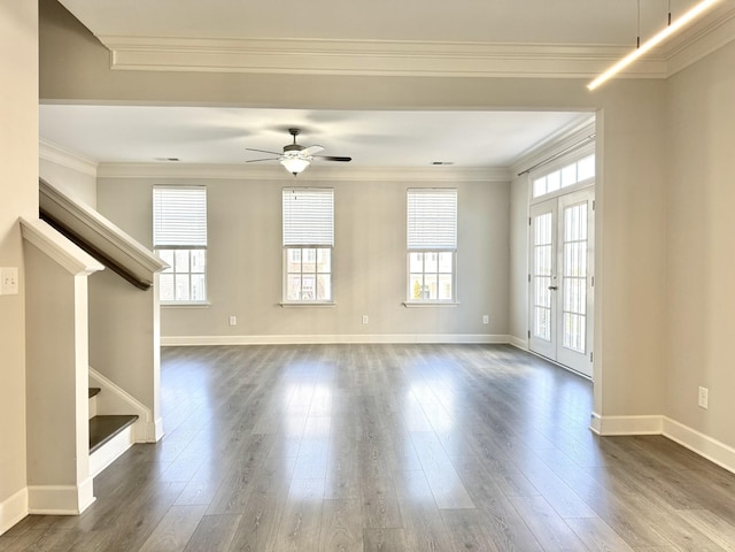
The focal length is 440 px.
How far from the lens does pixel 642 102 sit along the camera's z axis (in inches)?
133

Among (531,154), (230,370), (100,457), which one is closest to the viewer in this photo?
(100,457)

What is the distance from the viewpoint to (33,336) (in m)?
2.29

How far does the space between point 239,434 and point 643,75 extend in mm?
4124

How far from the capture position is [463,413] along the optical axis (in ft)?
12.7

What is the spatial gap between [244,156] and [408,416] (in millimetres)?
4660

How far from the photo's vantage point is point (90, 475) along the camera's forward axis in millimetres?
2488

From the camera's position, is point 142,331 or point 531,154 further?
point 531,154

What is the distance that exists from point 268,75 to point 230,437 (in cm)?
270

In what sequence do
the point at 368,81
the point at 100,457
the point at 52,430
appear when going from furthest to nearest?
1. the point at 368,81
2. the point at 100,457
3. the point at 52,430

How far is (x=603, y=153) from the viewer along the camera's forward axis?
341cm

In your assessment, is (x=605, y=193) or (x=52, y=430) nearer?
(x=52, y=430)

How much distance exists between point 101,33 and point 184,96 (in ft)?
2.10

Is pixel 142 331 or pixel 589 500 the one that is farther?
pixel 142 331

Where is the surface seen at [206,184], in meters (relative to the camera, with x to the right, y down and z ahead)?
(-2.64, -1.50, 7.22)

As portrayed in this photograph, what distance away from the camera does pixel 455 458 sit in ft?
9.61

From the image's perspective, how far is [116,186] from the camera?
7141 millimetres

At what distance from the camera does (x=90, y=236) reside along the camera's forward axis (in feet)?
10.2

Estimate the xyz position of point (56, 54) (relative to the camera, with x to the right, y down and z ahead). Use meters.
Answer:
(-2.21, -1.57, 3.13)

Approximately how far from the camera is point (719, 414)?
9.48 feet

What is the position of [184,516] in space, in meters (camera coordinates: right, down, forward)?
(-0.93, 1.22, 2.23)

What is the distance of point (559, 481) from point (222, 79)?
350cm

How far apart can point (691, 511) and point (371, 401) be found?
2494mm
